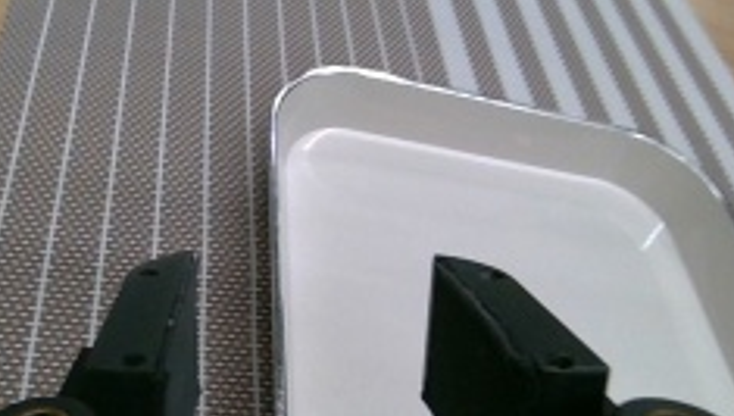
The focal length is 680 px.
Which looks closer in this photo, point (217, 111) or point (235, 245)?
point (235, 245)

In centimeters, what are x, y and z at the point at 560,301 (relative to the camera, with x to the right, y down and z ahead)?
(5.5, 2.8, 20.6)

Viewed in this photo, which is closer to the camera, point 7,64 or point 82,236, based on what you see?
point 82,236

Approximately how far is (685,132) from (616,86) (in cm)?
3.2

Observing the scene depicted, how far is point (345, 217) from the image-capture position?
195mm

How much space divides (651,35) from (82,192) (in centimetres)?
26.9

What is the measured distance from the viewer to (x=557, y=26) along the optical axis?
0.309 m

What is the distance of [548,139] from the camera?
0.244m

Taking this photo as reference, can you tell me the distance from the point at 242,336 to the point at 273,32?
0.385 ft

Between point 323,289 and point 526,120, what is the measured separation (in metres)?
0.100

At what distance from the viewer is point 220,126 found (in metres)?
0.199

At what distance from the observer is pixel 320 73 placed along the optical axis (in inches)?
8.22

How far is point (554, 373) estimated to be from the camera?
76mm

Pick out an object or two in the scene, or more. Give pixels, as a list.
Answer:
- tray (513, 258)

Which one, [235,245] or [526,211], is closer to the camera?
[235,245]

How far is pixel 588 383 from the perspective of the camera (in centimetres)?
7.7

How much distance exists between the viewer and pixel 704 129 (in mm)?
299

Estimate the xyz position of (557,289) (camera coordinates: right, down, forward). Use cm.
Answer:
(5.5, 2.4, 20.9)
